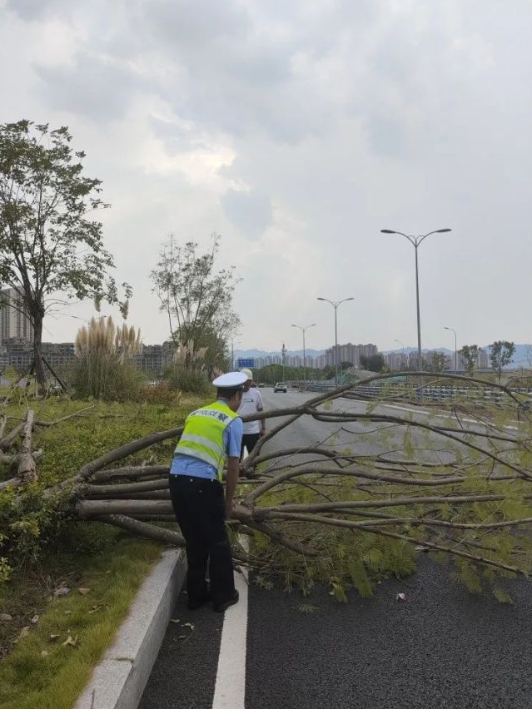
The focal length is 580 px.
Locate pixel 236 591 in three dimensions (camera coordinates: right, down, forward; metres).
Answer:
(-0.21, 1.71, 4.16)

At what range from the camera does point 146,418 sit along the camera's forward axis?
33.1 ft

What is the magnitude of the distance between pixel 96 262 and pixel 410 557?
13659 millimetres

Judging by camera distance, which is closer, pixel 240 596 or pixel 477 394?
pixel 240 596

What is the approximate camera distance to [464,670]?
314 cm

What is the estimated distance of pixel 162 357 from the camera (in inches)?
890

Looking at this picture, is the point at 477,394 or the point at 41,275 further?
the point at 41,275

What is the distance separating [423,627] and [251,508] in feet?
4.59

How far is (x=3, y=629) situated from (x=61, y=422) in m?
4.37

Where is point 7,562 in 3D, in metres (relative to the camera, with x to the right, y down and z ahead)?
(-1.71, 1.38, 3.83)

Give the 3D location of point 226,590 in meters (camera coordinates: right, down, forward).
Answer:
(-0.28, 1.63, 3.97)

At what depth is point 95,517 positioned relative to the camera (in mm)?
4430

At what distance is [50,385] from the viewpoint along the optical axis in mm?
13639

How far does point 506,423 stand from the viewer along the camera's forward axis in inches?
194

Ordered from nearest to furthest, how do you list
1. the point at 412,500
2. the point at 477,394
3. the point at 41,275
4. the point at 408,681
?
the point at 408,681
the point at 412,500
the point at 477,394
the point at 41,275

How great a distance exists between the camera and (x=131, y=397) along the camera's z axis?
48.5 ft

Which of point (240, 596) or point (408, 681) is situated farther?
point (240, 596)

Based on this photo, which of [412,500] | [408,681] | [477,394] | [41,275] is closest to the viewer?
[408,681]

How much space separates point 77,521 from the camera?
4450 mm

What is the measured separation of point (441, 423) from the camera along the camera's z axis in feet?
16.3

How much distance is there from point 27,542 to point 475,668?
279 cm

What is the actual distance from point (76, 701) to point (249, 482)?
237 centimetres

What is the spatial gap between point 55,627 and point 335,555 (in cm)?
209
